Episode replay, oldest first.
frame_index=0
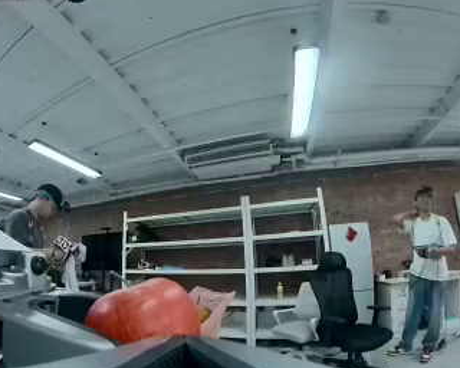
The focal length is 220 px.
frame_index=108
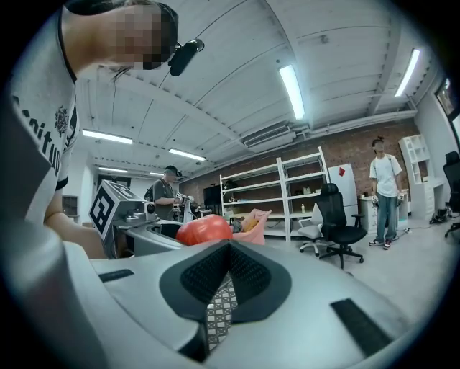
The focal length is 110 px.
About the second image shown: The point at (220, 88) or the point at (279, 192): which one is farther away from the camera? the point at (279, 192)
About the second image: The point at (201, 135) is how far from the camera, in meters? 2.39 meters, roughly.
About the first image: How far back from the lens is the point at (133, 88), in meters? It's 1.84 meters away.
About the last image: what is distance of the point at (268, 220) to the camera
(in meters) I'd estimate 2.68 meters.
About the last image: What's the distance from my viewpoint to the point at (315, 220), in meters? It's about 1.56 meters away.
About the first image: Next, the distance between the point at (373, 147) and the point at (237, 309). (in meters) I'd say 3.15 meters.
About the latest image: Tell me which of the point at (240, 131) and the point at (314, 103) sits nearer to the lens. Going with the point at (314, 103).
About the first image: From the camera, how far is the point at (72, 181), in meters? I'd estimate 3.27 meters.
